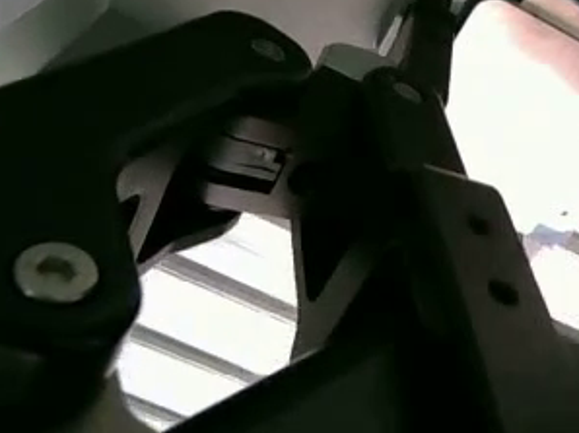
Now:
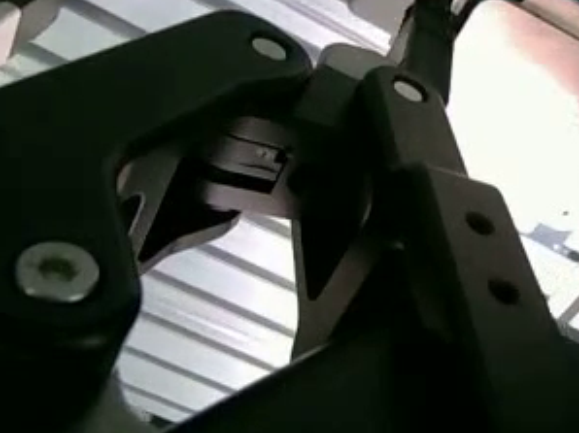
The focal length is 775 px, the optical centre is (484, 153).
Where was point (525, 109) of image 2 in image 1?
moved
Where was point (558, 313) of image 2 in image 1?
out of view
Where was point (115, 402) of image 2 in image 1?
on the gripper
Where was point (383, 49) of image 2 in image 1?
hidden
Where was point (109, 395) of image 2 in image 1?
on the gripper
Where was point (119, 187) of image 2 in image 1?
on the gripper
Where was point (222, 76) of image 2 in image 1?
on the gripper
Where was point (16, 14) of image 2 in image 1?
out of view
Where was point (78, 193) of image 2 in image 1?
on the gripper
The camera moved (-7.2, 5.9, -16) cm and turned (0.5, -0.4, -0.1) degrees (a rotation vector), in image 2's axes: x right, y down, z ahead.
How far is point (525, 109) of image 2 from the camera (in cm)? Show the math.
In image 1: it moved, so can't triangulate
Depth ≈ 14.2 cm
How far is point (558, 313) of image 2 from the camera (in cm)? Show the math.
In image 1: out of view, so can't triangulate
Depth ≈ 49.9 cm
